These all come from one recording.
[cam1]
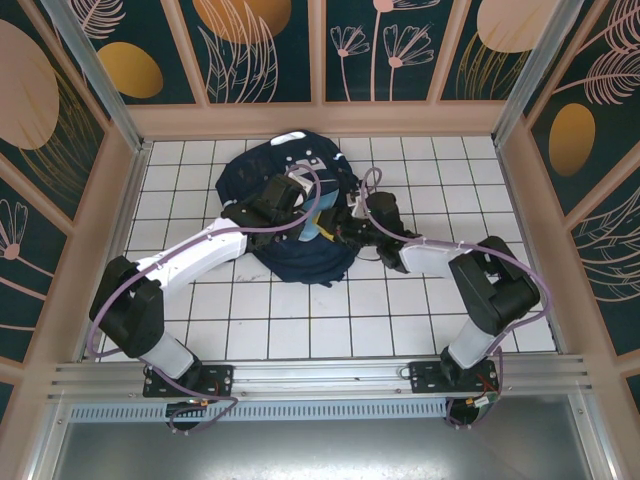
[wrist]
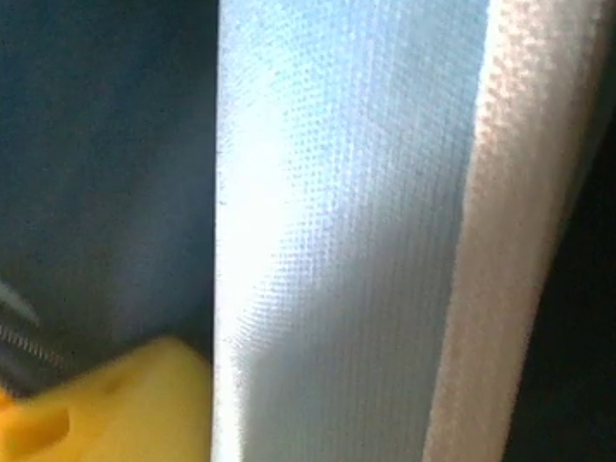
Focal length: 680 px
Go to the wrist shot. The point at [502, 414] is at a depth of 0.062 metres.
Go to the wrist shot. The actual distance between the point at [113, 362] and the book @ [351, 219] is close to 0.079 metres.
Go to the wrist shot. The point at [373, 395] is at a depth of 0.062 metres.
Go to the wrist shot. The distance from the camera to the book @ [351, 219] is 0.059 metres.
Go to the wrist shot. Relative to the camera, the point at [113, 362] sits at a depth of 0.123 metres.
